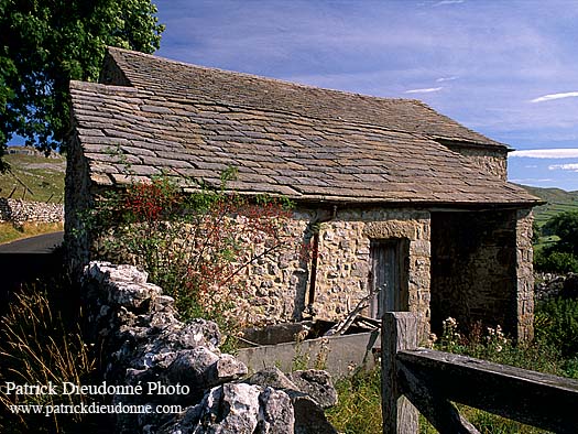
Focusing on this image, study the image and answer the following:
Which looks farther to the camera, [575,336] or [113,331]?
[575,336]

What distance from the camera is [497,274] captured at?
1110 centimetres

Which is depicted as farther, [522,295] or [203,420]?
[522,295]

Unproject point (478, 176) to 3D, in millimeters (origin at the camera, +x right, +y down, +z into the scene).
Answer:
(4543, -965, 11820)

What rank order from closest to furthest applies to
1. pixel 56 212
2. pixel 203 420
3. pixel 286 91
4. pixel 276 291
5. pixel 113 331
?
pixel 203 420 < pixel 113 331 < pixel 276 291 < pixel 286 91 < pixel 56 212

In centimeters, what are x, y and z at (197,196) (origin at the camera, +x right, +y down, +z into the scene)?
(-129, -29, 693)

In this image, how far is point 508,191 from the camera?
11.4 metres

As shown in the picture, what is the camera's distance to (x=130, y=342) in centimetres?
390

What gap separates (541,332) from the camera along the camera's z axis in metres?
11.2

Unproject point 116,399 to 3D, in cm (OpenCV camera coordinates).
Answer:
(-115, 121, 328)

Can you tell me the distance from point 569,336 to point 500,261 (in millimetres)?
2187

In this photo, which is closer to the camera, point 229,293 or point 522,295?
point 229,293

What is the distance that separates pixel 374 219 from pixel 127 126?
4.65 metres

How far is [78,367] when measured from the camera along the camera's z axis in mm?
4244

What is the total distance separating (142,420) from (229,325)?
3372 millimetres

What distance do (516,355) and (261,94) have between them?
9.60 m

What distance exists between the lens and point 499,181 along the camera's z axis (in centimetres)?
1200

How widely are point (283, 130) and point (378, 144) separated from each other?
2.48 m

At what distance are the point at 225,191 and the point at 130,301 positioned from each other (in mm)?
2990

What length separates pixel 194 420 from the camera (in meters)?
2.59

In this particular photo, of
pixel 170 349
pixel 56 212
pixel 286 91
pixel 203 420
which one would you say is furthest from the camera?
pixel 56 212

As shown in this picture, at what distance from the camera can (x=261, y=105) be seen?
44.3 feet

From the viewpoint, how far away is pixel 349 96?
17288 millimetres
